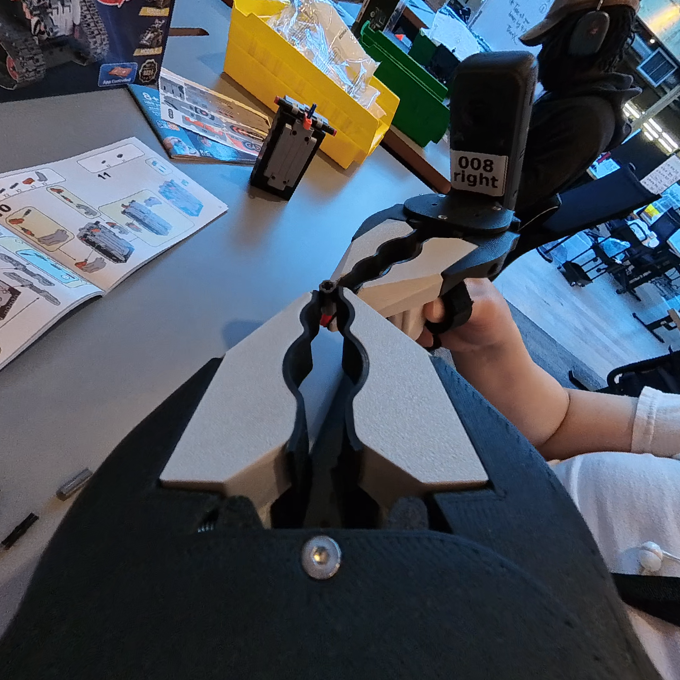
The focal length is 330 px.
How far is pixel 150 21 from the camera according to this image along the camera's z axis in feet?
1.160

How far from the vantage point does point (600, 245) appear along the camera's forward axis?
3.463 meters

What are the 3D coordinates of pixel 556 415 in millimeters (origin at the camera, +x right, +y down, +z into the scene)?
(247, 85, 393)

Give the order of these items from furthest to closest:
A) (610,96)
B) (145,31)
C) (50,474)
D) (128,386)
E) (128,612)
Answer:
(610,96)
(145,31)
(128,386)
(50,474)
(128,612)

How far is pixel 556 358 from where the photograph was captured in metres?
2.485

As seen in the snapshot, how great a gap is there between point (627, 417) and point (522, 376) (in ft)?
0.479

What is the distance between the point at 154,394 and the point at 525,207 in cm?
121.5

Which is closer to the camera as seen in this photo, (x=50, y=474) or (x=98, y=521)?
(x=98, y=521)

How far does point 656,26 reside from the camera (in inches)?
181.12

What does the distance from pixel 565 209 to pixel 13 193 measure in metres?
1.508

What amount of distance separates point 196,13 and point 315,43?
0.827 feet

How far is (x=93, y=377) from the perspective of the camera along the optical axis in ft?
0.760

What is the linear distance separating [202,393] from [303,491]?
8.11 inches

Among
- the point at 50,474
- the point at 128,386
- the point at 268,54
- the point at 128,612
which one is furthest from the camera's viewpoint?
the point at 268,54

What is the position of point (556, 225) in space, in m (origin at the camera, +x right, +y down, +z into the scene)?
(0.751, -0.399, 1.162)

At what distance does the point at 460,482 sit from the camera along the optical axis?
6.6cm

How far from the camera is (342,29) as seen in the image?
23.32 inches

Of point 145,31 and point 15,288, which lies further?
point 145,31

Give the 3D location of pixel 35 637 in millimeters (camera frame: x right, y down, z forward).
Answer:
(-42, 41, 47)

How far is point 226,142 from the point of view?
0.444 metres

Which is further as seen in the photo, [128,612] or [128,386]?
[128,386]

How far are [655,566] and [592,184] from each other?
58.27 inches

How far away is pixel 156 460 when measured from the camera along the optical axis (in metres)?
0.068
